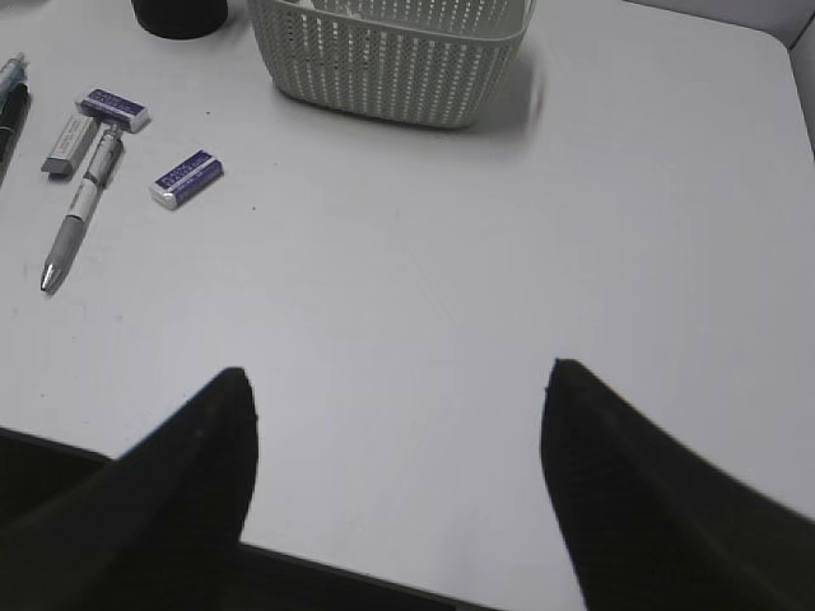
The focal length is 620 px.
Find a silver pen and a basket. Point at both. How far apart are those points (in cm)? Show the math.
Silver pen: at (80, 220), depth ≈ 40.7 cm
Basket: at (396, 57), depth ≈ 43.8 cm
Difference in the image plane ≈ 23.4 cm
Depth difference = 43.8 − 40.7 = 3.1 cm
Total distance = √(difference in the image plane² + depth difference²) = √(23.4² + 3.1²) = 23.6 cm
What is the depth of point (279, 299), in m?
0.40
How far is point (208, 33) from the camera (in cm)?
53.9
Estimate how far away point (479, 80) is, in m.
0.45
